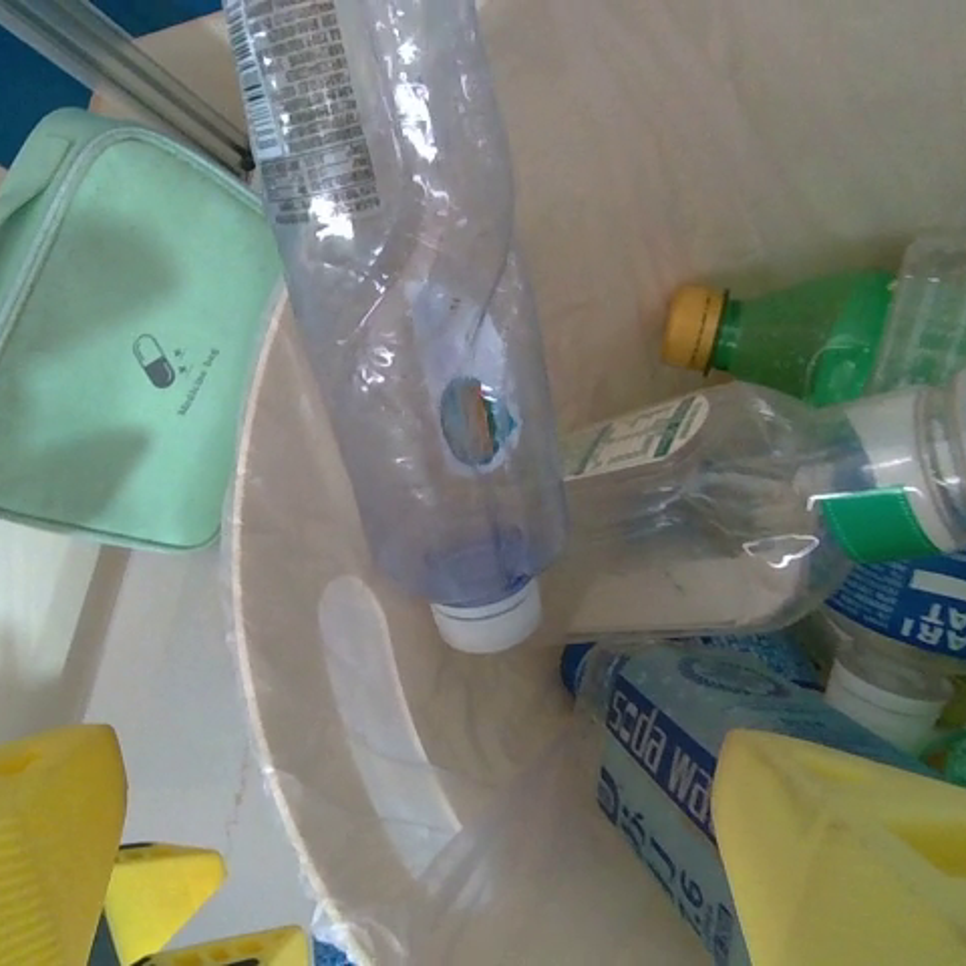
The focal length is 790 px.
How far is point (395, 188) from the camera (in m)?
0.153
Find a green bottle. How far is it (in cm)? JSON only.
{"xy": [803, 341], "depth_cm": 26.8}
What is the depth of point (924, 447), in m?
0.177
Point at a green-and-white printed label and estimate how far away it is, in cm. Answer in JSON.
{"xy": [651, 433], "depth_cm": 22.5}
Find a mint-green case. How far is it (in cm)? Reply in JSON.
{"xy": [93, 320], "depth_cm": 47.7}
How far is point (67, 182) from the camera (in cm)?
43.7
